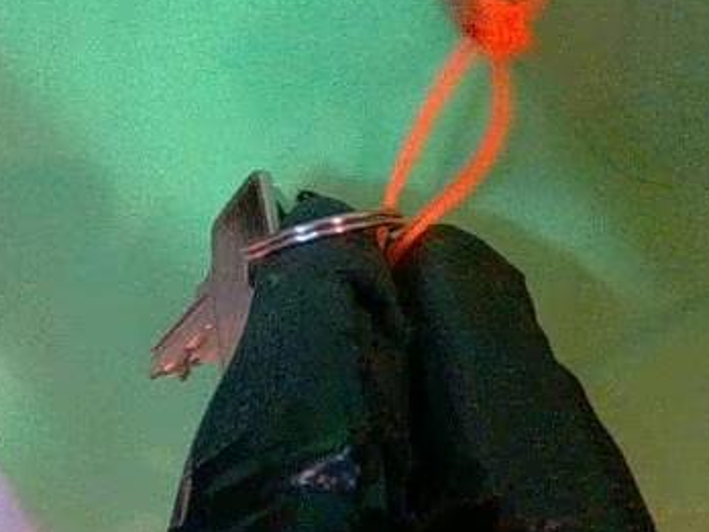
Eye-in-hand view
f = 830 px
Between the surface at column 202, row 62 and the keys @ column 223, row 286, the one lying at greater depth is the surface at column 202, row 62.
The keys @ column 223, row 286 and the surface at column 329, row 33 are 4 cm apart.
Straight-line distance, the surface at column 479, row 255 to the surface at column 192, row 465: 4 cm.
